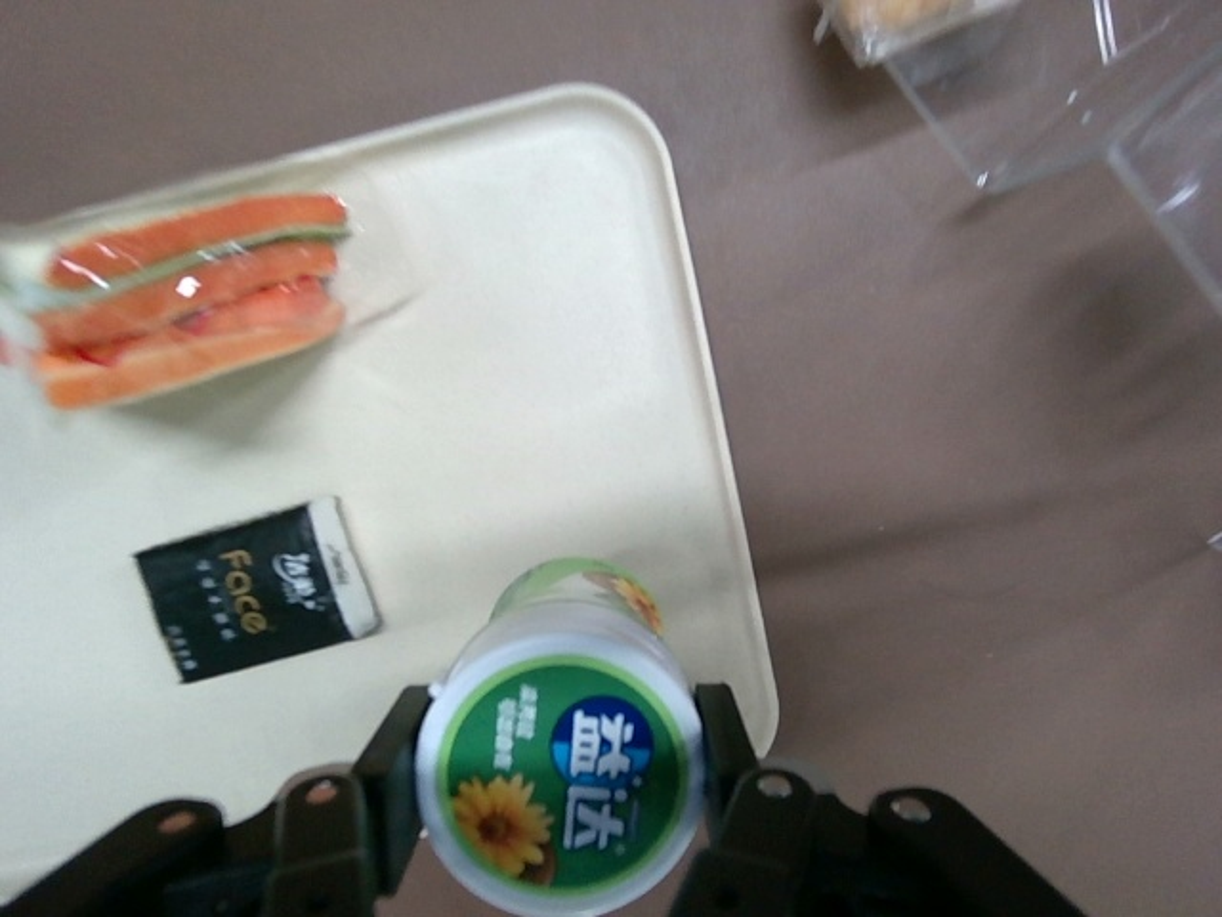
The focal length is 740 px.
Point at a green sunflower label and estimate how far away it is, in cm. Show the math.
Pixel: (562, 774)
Endpoints: (446, 812), (681, 738)
Span in the image = √((681 − 446)² + (812 − 738)²) = 246 px
Actual span ≈ 4.5 cm
Depth = focal length × actual span / span in the image = 740 × 4.5 / 246 = 13.5 cm
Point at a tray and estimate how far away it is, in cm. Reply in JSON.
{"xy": [520, 419], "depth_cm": 28.1}
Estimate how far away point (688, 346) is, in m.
0.27
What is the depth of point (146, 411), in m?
0.29
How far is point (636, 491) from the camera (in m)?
0.28
